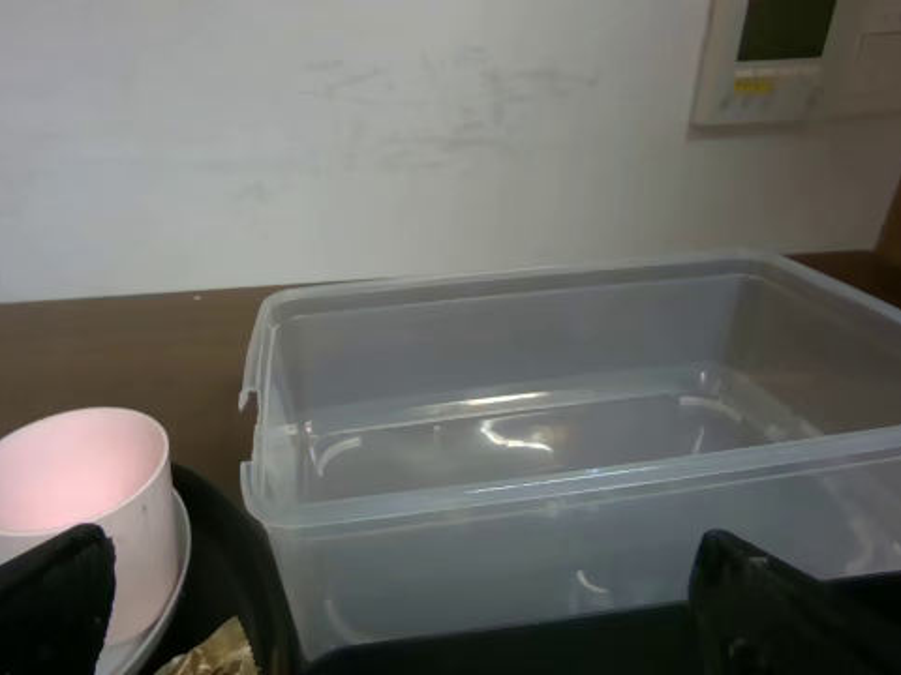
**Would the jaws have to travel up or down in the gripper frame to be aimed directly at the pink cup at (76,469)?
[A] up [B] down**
B

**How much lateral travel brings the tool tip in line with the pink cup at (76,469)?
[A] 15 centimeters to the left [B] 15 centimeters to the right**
A

